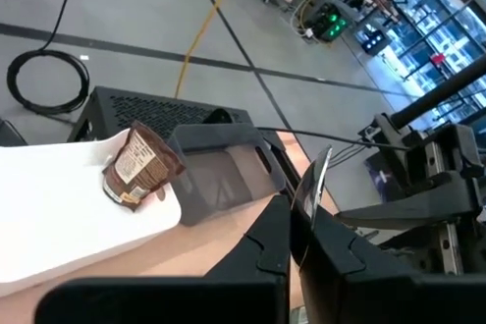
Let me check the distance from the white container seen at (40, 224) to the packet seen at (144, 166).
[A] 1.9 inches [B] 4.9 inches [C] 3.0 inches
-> [B]
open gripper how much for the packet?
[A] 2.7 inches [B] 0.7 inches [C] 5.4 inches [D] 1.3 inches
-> [A]
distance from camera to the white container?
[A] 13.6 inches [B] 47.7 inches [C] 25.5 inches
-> [A]
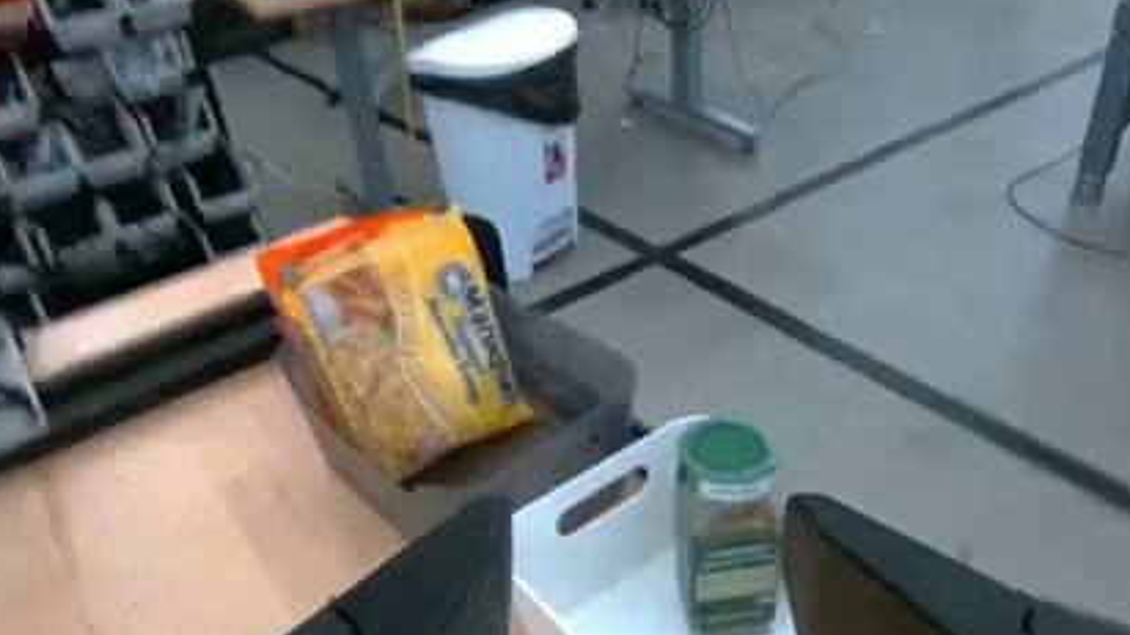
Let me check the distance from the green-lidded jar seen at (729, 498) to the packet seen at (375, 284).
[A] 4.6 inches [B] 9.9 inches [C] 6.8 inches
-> [B]
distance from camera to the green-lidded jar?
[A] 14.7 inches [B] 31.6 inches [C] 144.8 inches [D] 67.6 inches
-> [A]
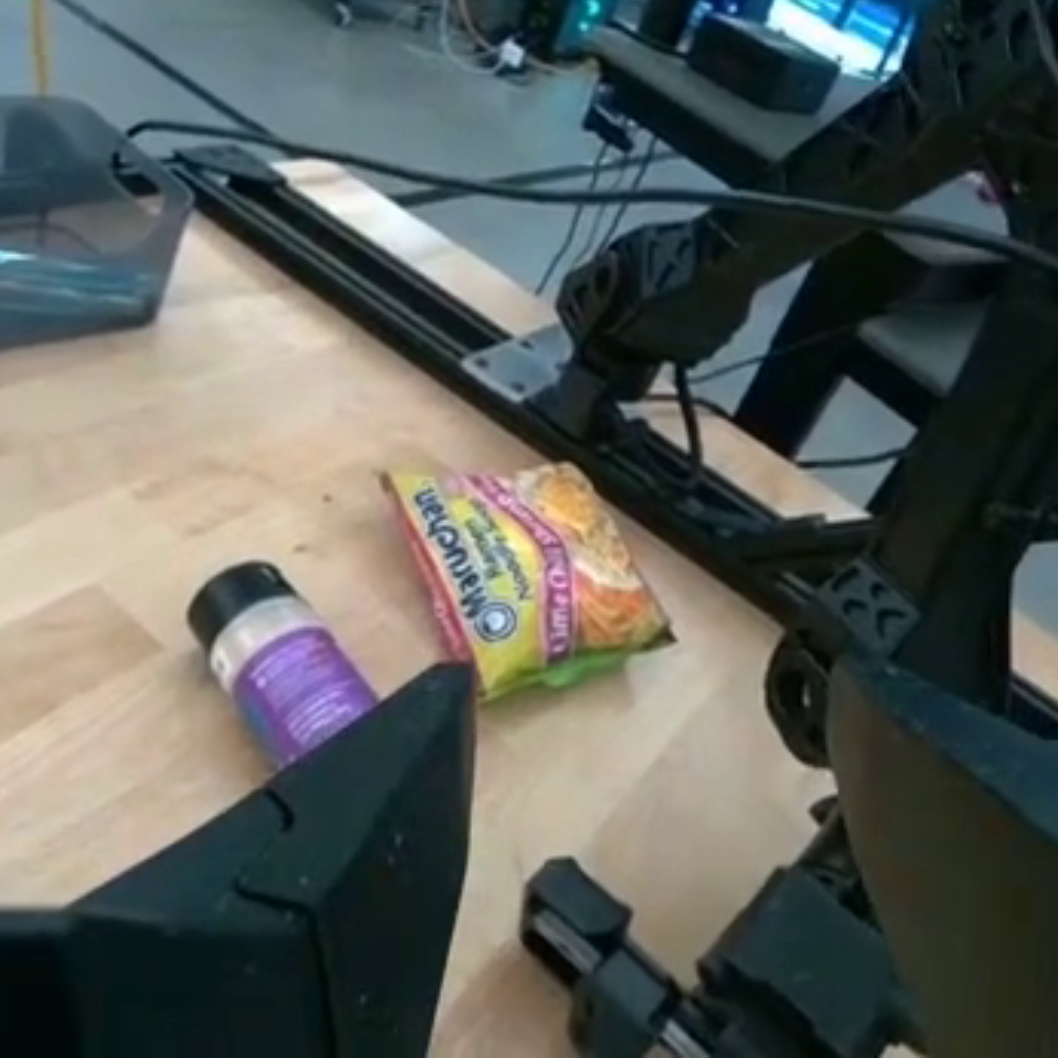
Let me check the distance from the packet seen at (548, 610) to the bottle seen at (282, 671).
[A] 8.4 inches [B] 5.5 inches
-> [B]
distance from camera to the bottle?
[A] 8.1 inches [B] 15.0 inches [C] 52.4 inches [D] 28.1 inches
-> [B]
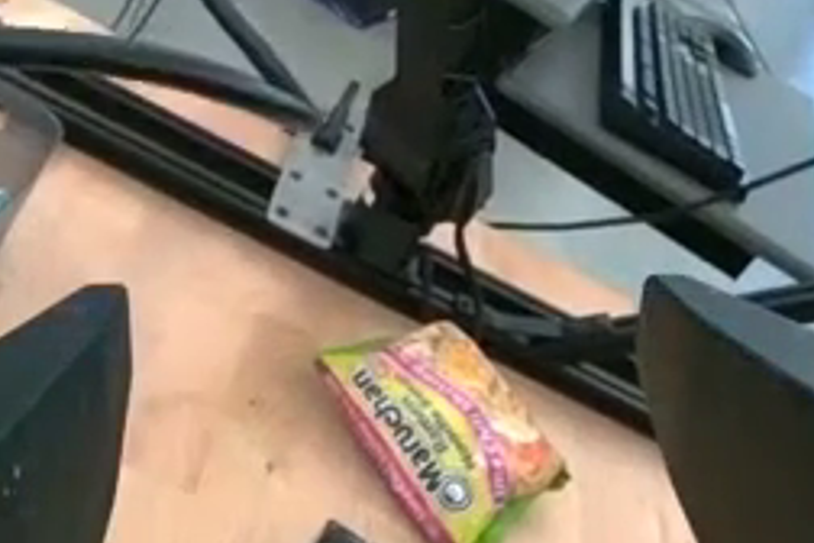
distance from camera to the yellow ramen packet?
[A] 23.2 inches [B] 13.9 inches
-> [A]
